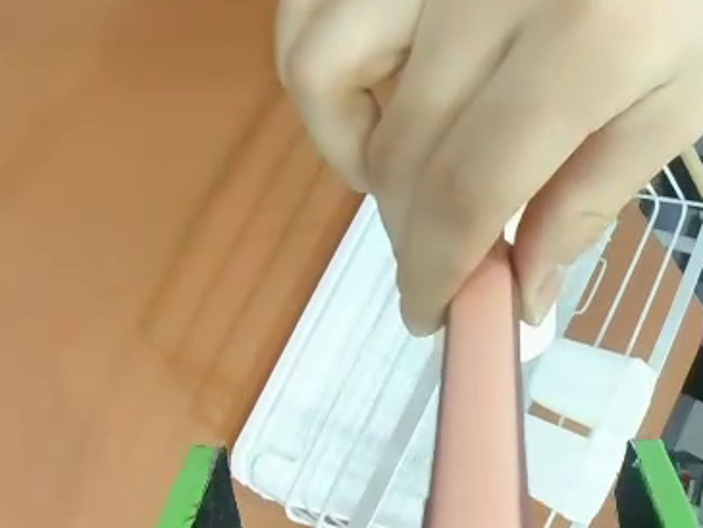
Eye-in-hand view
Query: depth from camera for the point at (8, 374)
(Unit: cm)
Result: 38.7 cm
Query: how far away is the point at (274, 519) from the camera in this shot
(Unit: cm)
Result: 54.5 cm
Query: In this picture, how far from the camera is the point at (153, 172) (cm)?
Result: 42.1 cm
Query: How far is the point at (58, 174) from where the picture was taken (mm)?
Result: 383 mm
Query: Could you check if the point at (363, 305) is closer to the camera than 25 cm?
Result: no
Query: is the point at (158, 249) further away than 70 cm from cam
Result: no
